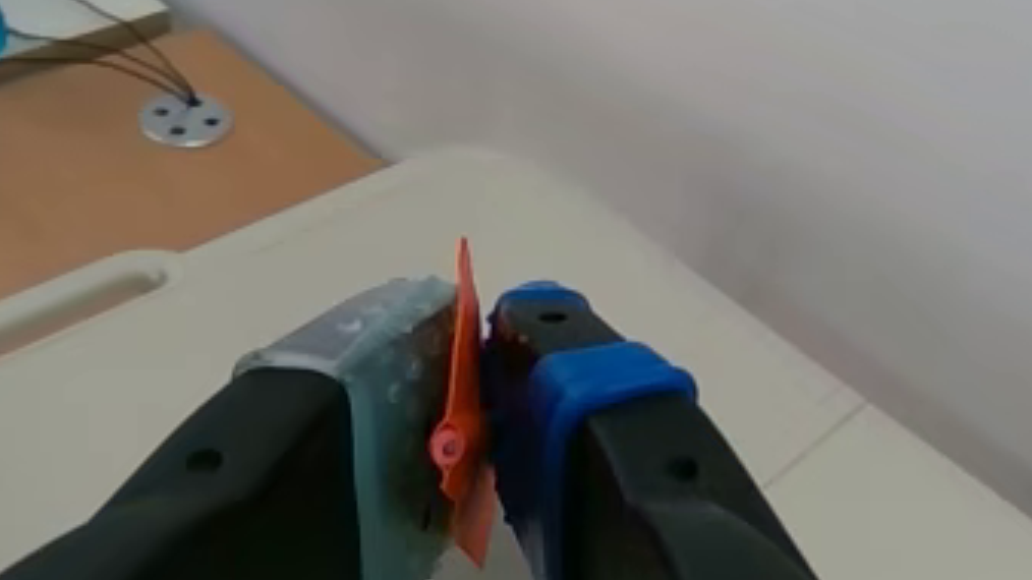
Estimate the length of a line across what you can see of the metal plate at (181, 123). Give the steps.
Actual span ≈ 7.1 cm
Opposite edges: (141, 122), (230, 122)
Span in pixels = 230 - 141 = 89 px
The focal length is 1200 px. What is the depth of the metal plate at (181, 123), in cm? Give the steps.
Depth = focal length × actual span / span in pixels = 1200 × 7.1 / 89 = 95.7 cm
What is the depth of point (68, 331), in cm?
52.0
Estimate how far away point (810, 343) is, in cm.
78.6
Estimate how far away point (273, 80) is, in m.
1.058
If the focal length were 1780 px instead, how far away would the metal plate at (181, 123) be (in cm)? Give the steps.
Depth = focal length × actual span / span in pixels = 1780 × 7.1 / 89 = 142.0 cm
